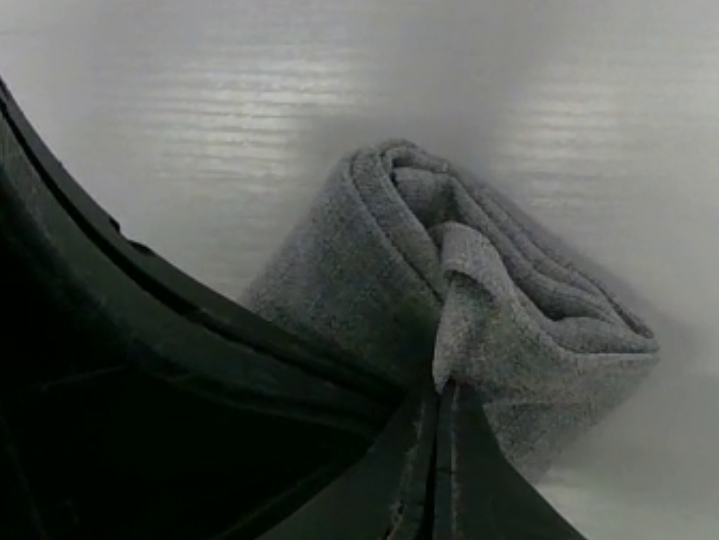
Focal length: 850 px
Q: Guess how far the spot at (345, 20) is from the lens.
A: 18.9 cm
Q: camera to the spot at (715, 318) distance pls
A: 16.3 cm
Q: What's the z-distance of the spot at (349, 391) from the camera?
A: 15.4 cm
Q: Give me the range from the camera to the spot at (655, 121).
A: 16.4 cm
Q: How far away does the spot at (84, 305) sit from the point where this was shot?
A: 10.5 cm
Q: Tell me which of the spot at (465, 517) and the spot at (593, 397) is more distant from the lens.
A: the spot at (593, 397)
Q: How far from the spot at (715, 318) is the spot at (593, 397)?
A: 3.0 cm
